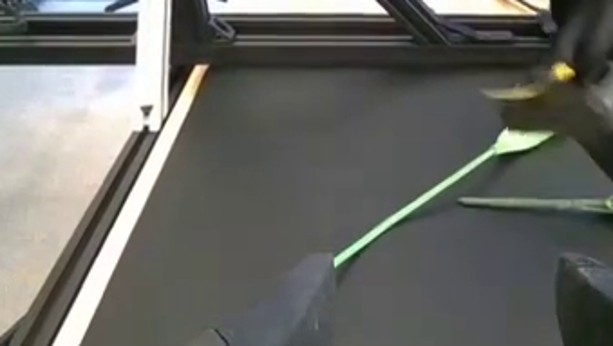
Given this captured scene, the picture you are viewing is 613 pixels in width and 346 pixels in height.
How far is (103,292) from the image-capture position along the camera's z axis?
1.140 ft

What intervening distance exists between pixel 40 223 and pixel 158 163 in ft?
4.458

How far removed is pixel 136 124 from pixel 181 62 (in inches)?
3.76

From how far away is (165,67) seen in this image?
1.621 ft

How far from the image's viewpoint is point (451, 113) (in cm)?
46.5

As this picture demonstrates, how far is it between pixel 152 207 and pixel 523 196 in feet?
0.801

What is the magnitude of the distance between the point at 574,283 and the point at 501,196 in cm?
30.5

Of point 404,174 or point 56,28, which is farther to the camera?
point 56,28

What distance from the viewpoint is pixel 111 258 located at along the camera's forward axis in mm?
368

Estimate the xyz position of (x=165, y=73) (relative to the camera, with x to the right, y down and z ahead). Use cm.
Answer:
(-10.8, -7.9, 49.4)

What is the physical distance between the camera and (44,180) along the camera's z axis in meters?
1.817

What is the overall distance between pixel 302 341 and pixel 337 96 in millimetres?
428

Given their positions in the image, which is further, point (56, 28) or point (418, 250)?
point (56, 28)

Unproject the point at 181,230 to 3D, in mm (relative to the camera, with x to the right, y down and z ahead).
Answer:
(-75, 36, 383)

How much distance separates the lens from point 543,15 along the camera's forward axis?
548 mm

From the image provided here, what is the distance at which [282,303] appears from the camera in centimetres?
8.4

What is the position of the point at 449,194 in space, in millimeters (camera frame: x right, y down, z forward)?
(97, 15, 389)

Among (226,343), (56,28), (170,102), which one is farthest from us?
(56,28)

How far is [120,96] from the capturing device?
85.58 inches

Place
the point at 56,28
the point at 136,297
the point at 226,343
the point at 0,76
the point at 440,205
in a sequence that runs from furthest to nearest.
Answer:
the point at 0,76 → the point at 56,28 → the point at 440,205 → the point at 136,297 → the point at 226,343

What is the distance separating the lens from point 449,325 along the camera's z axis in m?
0.307

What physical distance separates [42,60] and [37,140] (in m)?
1.516

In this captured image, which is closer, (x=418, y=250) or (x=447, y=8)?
(x=418, y=250)
